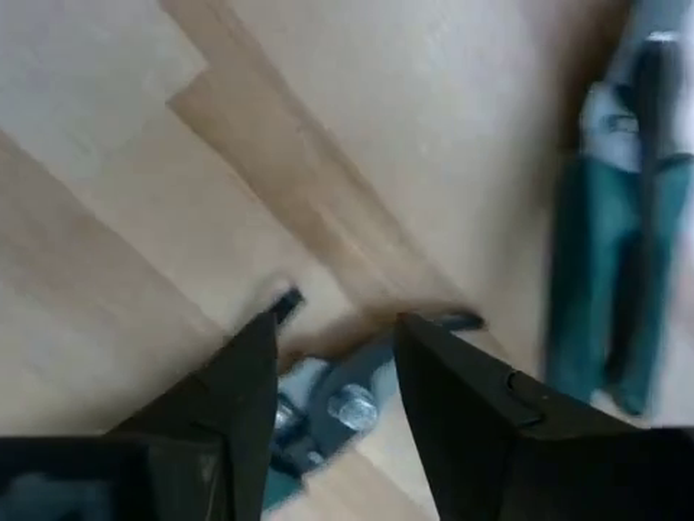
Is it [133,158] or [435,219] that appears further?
[435,219]

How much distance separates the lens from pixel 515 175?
138 mm

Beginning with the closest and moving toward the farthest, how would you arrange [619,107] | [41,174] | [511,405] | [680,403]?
1. [511,405]
2. [41,174]
3. [619,107]
4. [680,403]

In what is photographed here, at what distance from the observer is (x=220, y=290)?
0.12 m

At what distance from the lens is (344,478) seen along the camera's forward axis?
0.17m

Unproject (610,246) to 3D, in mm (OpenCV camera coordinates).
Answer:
(69, -4, 132)

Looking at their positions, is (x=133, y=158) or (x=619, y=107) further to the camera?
(x=619, y=107)

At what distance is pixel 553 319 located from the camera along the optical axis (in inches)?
5.61

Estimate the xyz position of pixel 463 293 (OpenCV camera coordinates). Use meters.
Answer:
(0.035, 0.010, 0.148)

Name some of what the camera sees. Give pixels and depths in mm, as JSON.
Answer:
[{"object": "pruning shears", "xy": [326, 413], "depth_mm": 143}]

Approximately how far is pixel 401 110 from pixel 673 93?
0.222 ft

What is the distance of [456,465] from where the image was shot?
0.258 ft

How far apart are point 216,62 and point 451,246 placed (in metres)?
0.08

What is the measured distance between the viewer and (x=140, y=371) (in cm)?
12.7

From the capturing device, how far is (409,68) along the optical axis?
11.7 cm

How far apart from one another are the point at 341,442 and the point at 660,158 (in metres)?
0.12

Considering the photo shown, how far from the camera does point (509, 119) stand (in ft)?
0.43

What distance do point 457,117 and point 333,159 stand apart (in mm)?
35
